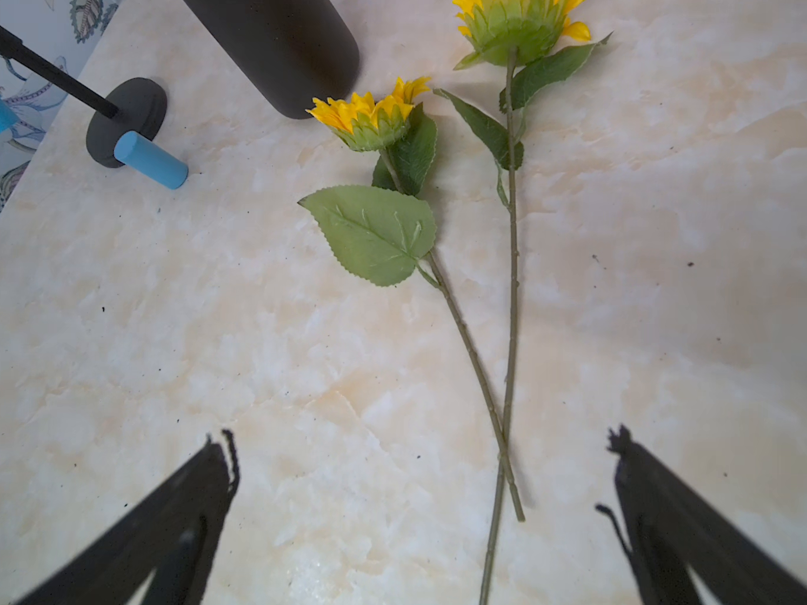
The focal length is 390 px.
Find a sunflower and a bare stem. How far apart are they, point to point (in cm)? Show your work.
Sunflower: pixel (517, 6), depth ~ 26.2 cm
Bare stem: pixel (513, 264), depth ~ 25.6 cm
Gap in the image plane ~ 15.9 cm
Depth gap = 26.2 - 25.6 = 0.6 cm
Distance = sqrt(gap in the image plane**2 + depth gap**2) = sqrt(15.9**2 + 0.6**2) = 15.9 cm
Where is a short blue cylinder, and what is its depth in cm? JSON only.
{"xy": [137, 151], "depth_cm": 36.9}
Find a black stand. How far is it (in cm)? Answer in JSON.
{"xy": [133, 109], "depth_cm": 46.1}
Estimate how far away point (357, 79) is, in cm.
37.1
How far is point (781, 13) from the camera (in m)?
0.256
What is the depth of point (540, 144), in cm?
28.4
